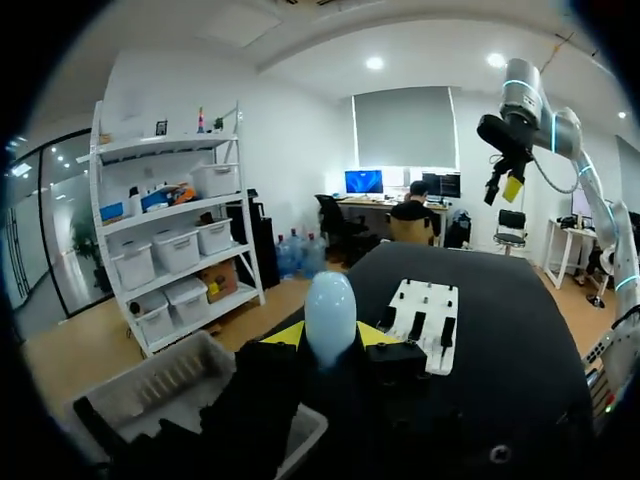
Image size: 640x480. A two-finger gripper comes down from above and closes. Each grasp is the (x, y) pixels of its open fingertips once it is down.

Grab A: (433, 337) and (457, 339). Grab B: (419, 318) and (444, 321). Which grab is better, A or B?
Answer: A

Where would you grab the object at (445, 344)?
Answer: [[433, 340], [455, 342]]

